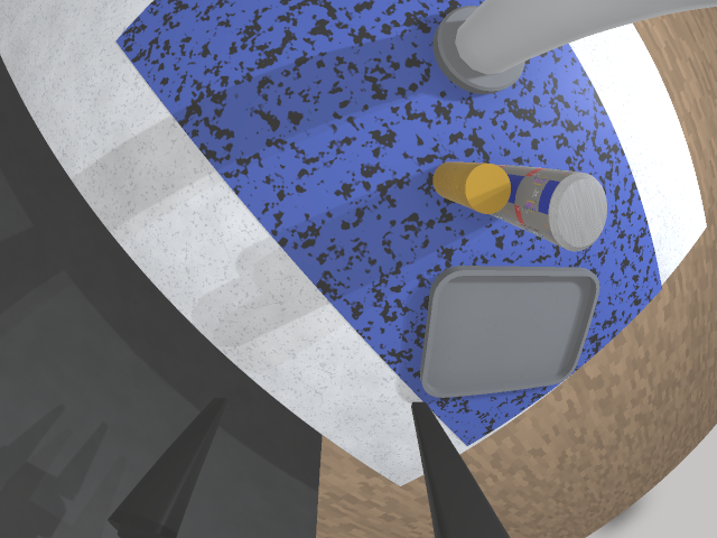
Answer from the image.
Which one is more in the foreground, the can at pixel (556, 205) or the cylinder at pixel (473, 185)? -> The can, by the look of it.
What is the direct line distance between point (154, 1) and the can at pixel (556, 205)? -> I get 422 millimeters.
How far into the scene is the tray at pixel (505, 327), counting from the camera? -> Somewhere near 351 millimeters.
